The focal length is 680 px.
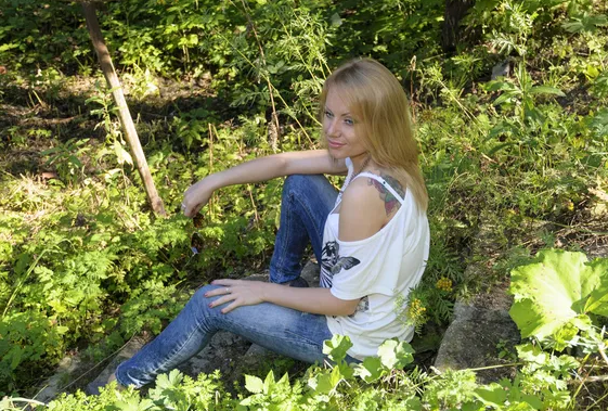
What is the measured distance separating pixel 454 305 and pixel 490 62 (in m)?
2.55

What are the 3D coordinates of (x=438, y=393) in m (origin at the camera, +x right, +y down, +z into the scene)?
(0.37, 0.51, 1.88)

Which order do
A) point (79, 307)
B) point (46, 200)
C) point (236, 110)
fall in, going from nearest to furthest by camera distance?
1. point (79, 307)
2. point (46, 200)
3. point (236, 110)

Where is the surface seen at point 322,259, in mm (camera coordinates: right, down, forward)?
(67, 198, 2499)

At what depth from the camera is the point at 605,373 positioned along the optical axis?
7.01ft

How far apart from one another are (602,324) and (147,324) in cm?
192

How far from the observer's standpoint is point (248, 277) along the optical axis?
355 cm

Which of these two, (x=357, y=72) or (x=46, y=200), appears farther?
(x=46, y=200)

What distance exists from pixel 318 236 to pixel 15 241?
2.13m

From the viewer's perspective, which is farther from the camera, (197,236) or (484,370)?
(197,236)

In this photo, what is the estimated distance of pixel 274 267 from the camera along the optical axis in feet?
9.93

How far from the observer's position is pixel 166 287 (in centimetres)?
331

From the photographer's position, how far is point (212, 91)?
5719 millimetres

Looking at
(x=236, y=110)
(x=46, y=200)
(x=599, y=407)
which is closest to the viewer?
(x=599, y=407)

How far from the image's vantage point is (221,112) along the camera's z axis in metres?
5.43

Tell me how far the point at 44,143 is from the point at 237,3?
73.6 inches

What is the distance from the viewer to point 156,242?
346 cm

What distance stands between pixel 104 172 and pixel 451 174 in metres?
2.13

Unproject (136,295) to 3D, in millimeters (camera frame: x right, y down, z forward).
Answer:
(-835, 447, 3388)

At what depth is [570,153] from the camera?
3153 mm

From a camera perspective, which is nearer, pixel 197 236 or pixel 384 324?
pixel 384 324

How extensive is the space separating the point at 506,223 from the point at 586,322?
37.6 inches

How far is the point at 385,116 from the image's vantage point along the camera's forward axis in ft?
7.62
